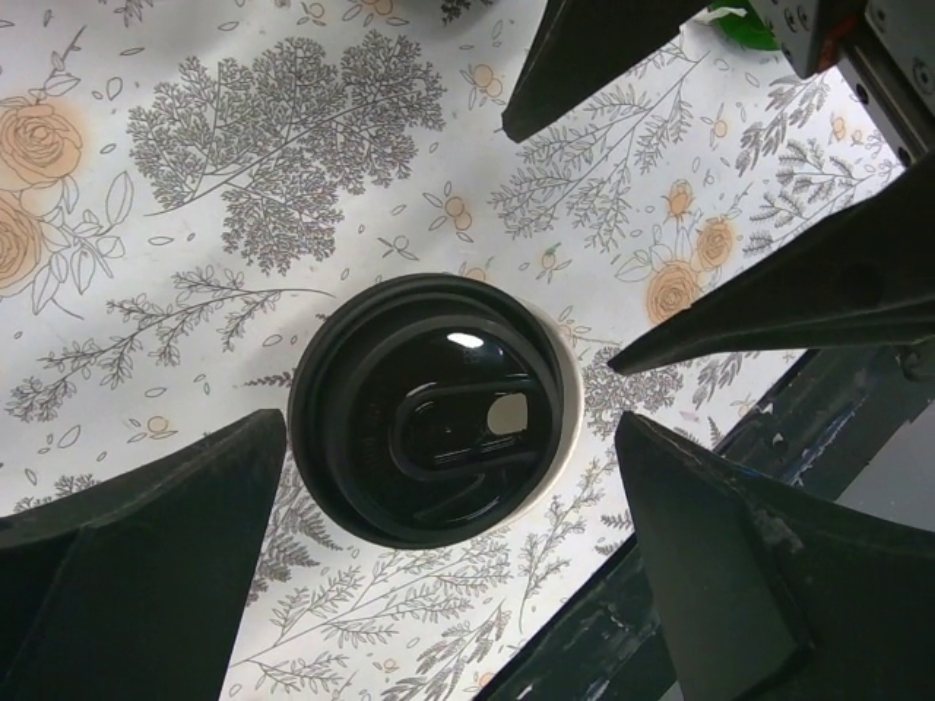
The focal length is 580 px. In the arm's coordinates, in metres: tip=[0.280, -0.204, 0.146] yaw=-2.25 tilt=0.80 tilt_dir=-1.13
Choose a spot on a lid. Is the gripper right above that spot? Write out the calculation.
Lid: pixel (427, 395)
Spot straight below the gripper: (430, 411)
Offset right in the picture ≈ -0.002 m
Offset up in the picture ≈ 0.005 m
Picture right, in the arm's axes = (cos(yaw), sin(yaw)) = (cos(-2.25), sin(-2.25)) = (-0.628, -0.778)
Picture up, in the arm's axes = (-sin(yaw), cos(yaw)) = (0.778, -0.628)
Move = offset right × picture right + offset up × picture up = -0.002 × (-0.628, -0.778) + 0.005 × (0.778, -0.628) = (0.005, -0.002) m
Goal = tip + move = (0.280, -0.204) + (0.005, -0.002) = (0.285, -0.206) m
Length of the move = √(0.005² + (-0.002)²) = 0.005 m
Lined up (within 0.02 m)? 0.005 < 0.02, so yes
